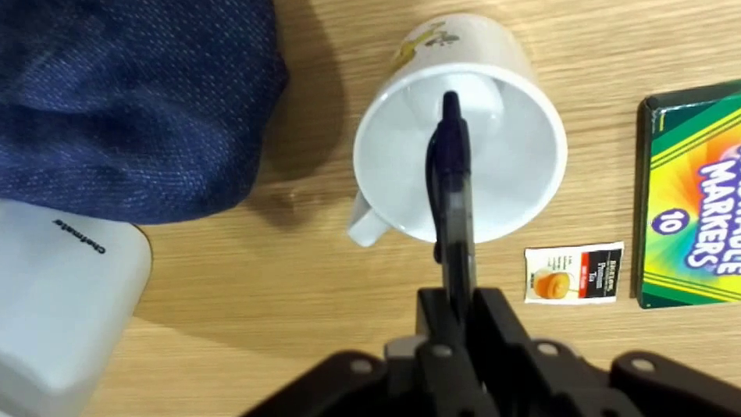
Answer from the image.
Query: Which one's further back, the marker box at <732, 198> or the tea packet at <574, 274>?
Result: tea packet
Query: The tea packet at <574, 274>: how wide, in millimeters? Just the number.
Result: 63
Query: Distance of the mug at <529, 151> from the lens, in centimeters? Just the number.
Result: 26.4
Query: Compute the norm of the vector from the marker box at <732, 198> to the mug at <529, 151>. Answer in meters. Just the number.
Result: 0.164
